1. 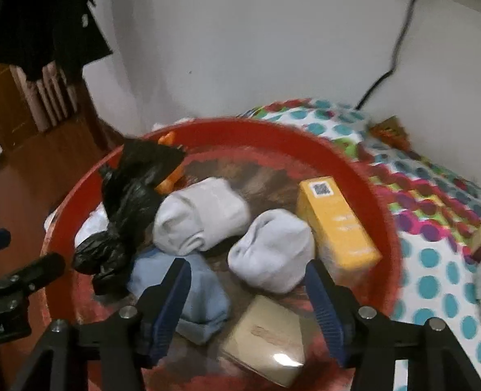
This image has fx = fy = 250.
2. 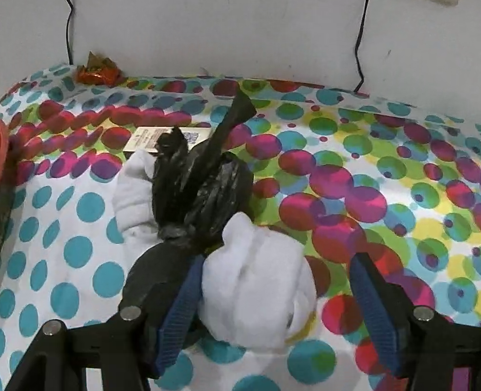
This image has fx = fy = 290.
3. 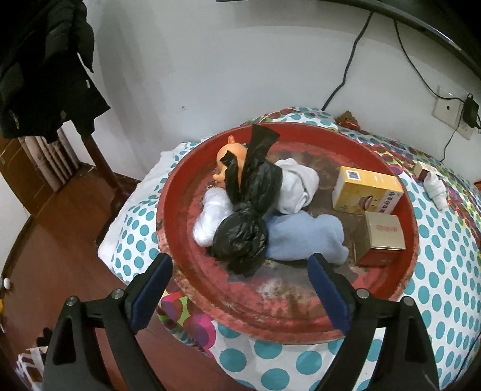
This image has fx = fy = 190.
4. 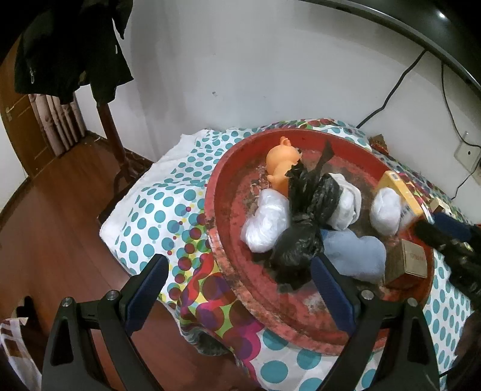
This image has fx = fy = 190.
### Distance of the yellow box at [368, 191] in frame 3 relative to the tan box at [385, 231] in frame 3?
57 millimetres

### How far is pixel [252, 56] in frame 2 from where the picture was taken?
266 millimetres

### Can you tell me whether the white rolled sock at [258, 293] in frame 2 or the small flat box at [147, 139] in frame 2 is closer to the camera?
the white rolled sock

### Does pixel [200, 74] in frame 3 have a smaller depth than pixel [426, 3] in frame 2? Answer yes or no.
no

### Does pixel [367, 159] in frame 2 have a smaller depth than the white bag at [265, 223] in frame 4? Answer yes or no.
no

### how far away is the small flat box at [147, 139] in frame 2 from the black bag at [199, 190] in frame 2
86 millimetres

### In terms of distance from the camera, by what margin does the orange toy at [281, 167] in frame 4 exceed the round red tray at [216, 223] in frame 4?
48 millimetres

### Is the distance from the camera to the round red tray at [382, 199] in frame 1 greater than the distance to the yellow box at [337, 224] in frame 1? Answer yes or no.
yes

